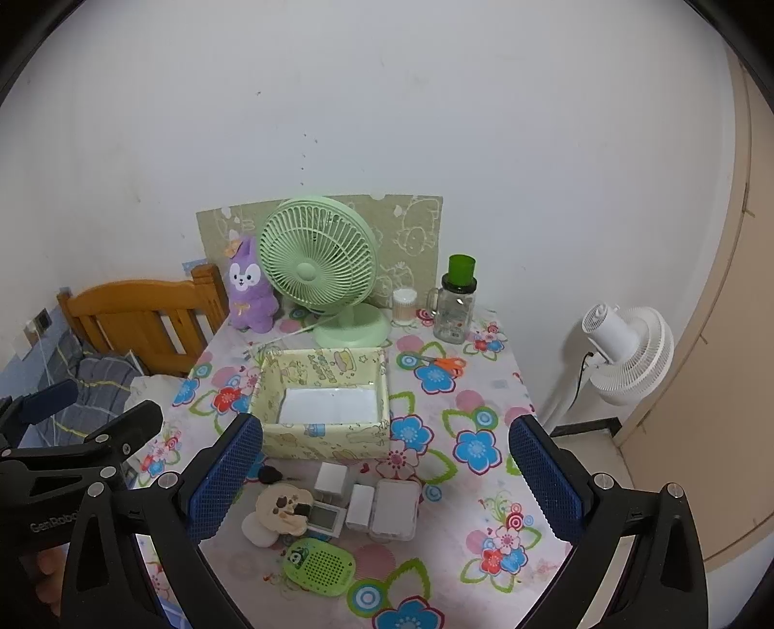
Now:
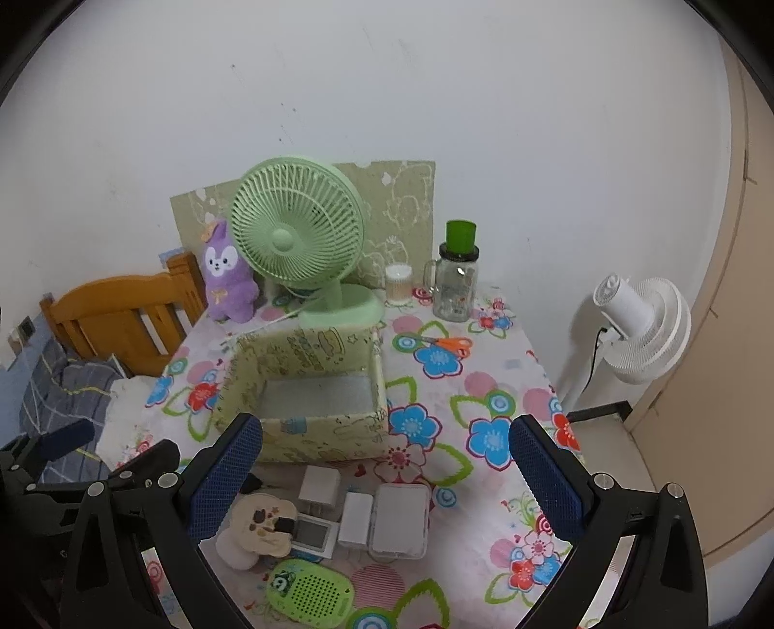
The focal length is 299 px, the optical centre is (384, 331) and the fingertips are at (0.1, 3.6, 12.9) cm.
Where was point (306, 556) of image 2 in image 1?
[318, 536]
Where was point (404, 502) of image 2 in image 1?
[399, 495]
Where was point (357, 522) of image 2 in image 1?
[361, 509]
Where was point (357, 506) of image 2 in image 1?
[362, 495]
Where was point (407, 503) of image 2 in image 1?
[401, 496]
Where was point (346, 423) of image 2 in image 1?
[356, 430]
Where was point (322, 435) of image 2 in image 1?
[337, 438]
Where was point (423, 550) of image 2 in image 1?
[412, 533]
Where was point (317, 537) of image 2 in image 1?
[328, 520]
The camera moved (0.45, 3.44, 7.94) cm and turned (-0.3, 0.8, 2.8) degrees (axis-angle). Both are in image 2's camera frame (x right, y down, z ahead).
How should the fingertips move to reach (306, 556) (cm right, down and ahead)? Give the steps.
In image 1: (318, 536)
Lens distortion: too large to triangulate
Estimated depth ≈ 25.4 cm
Right of the camera ≈ -8.7 cm
Down from the camera ≈ 25.1 cm
Offset = (right, down, depth) - fingertips = (-8.7, 25.1, 25.4) - (0.1, 3.6, 12.9) = (-8.8, 21.5, 12.5) cm
Between the fingers? no
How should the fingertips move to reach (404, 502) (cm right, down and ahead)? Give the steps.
In image 1: (399, 495)
Lens distortion: too large to triangulate
Estimated depth ≈ 28.2 cm
Right of the camera ≈ 2.1 cm
Down from the camera ≈ 18.3 cm
Offset = (right, down, depth) - fingertips = (2.1, 18.3, 28.2) - (0.1, 3.6, 12.9) = (2.0, 14.7, 15.3) cm
Between the fingers? no
